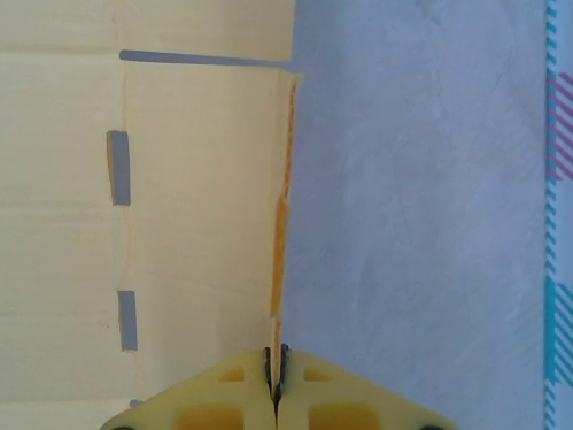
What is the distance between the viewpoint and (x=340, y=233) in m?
0.25

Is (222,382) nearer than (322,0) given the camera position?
Yes

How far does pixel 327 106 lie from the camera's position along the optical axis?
24.4 centimetres

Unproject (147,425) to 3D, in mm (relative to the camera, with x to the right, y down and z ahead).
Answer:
(-20, 30, 64)

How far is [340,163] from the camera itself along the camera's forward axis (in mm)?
251

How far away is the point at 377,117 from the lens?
0.26 m

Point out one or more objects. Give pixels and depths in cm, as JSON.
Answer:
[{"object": "paper box", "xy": [79, 162], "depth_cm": 17.7}]

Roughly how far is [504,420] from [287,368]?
339mm

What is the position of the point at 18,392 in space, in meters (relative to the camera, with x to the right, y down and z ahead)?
(-0.103, 0.069, 0.170)

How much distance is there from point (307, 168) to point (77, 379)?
146mm

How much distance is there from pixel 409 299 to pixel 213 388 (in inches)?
9.08

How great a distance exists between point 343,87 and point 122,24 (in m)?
0.12

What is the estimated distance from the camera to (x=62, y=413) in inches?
6.99

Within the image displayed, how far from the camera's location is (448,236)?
0.30 meters

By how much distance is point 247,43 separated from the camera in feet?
0.71

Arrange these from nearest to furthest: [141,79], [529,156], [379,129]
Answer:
[141,79] < [379,129] < [529,156]

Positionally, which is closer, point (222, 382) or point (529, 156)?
point (222, 382)

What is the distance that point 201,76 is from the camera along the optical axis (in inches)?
8.00
